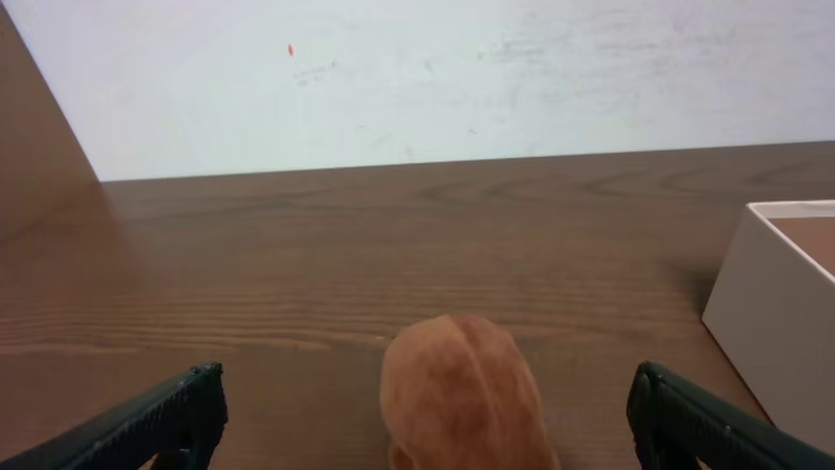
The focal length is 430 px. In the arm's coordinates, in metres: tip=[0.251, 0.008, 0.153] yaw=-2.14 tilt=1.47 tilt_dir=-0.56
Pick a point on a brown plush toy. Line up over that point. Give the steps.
Brown plush toy: at (459, 393)
Where the gripper would land: below the picture
Offset right in the picture ≈ 0.013 m
Offset up in the picture ≈ 0.064 m
Picture right, in the arm's axes = (cos(yaw), sin(yaw)) = (cos(-2.14), sin(-2.14)) = (-0.539, -0.842)
Picture up, in the arm's axes = (-sin(yaw), cos(yaw)) = (0.842, -0.539)
Move = offset right × picture right + offset up × picture up = 0.013 × (-0.539, -0.842) + 0.064 × (0.842, -0.539) = (0.047, -0.045) m
New position = tip + move = (0.251, 0.008) + (0.047, -0.045) = (0.298, -0.037) m
Distance to move = √(0.047² + (-0.045)²) = 0.065 m
Lined up to begin with (within 0.02 m)? 0.065 ≥ 0.02, so no
